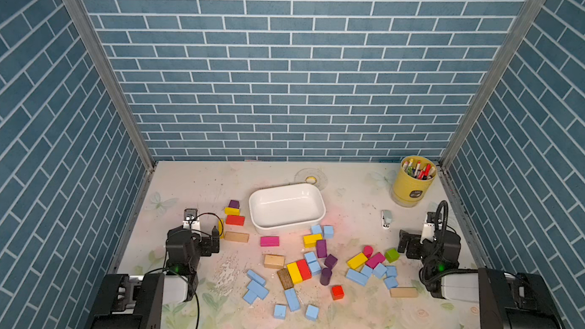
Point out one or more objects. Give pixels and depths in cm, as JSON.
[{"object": "purple cylinder block", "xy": [325, 278], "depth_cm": 91.8}, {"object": "dark wood block", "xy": [285, 278], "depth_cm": 91.7}, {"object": "red cube block", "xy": [337, 292], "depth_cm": 90.6}, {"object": "small grey clip", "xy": [387, 218], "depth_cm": 102.9}, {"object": "natural wood plank block", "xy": [397, 292], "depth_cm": 90.2}, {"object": "yellow pen cup", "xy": [417, 174], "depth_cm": 106.8}]
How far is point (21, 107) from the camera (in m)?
0.659
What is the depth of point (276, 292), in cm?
90.0
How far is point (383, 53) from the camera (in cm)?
93.2
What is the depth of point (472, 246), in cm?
102.5
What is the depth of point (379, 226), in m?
1.050
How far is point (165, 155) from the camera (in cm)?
124.4
